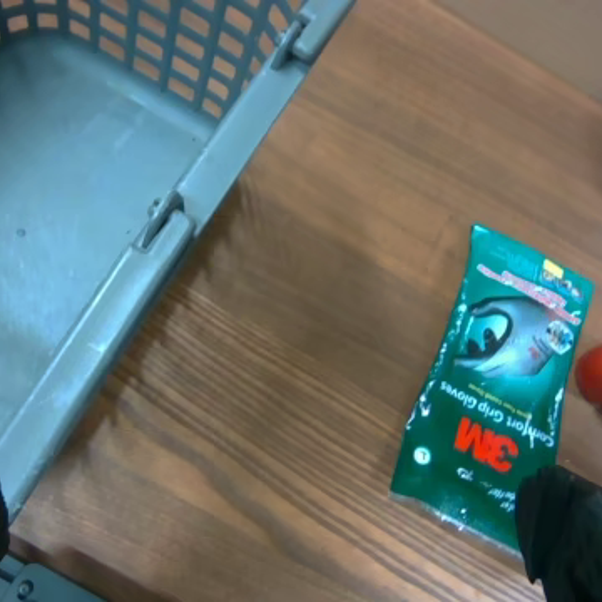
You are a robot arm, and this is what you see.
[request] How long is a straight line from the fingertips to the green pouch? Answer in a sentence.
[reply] From the end effector fingertips to the green pouch it is 16.9 inches.
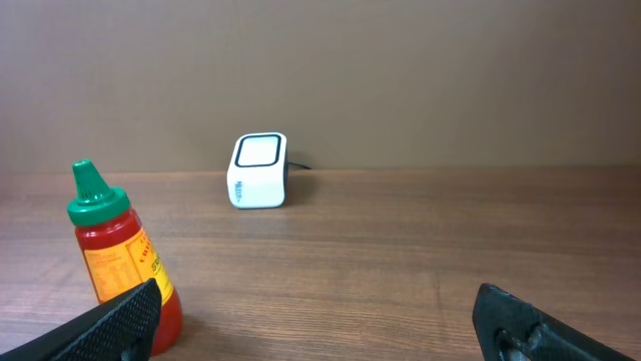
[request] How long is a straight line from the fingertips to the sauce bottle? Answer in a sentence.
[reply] From the end effector fingertips to the sauce bottle it is 9.2 inches.
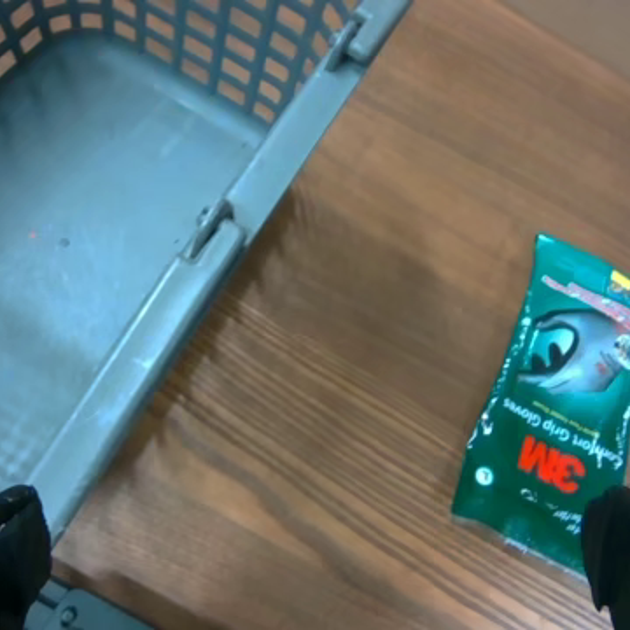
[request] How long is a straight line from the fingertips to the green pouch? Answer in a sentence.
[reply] From the end effector fingertips to the green pouch it is 16.8 inches.
